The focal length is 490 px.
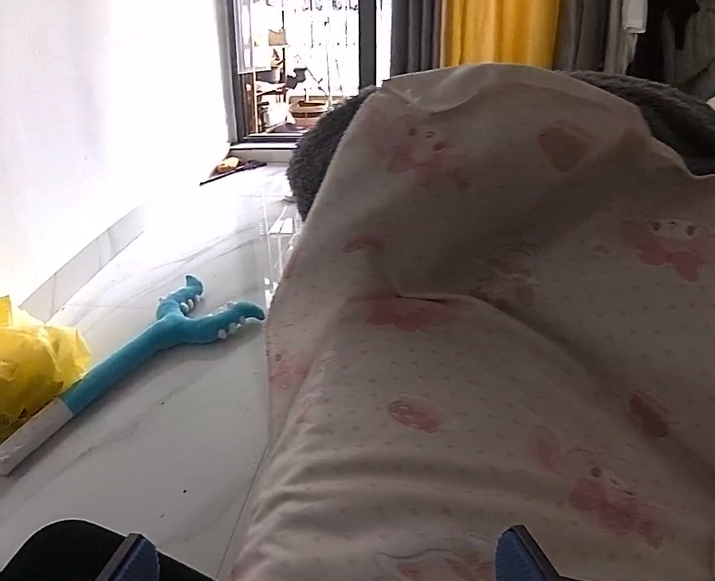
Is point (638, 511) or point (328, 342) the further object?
point (328, 342)

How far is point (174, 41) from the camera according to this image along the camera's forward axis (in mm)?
1599

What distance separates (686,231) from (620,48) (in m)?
1.521

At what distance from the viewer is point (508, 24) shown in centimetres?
156.7

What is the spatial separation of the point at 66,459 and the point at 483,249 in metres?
0.781

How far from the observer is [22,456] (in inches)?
27.21

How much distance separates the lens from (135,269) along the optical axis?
130.7 cm

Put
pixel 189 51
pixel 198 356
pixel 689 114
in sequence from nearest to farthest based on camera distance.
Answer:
pixel 689 114 → pixel 198 356 → pixel 189 51

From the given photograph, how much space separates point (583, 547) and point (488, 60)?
1.793 m

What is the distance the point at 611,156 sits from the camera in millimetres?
256

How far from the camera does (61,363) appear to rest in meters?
0.803

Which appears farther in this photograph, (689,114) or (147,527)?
(147,527)

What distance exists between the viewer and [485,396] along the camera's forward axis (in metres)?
0.238

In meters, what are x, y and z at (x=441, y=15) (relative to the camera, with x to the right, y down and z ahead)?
(0.306, -1.007, 1.553)

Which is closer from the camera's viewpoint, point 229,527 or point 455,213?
point 455,213

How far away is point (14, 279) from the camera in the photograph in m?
0.972

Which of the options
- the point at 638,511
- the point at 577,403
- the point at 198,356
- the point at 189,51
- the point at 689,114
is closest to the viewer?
the point at 638,511

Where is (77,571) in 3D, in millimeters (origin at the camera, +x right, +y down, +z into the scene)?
(-244, 231, 321)

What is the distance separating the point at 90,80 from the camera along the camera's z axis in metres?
1.172

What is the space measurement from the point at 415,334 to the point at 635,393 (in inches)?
5.25

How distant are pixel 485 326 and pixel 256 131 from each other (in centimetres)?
234.6

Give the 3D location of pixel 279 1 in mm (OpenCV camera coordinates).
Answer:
(-385, -1628, 2349)

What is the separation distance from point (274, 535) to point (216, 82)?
217.4 cm
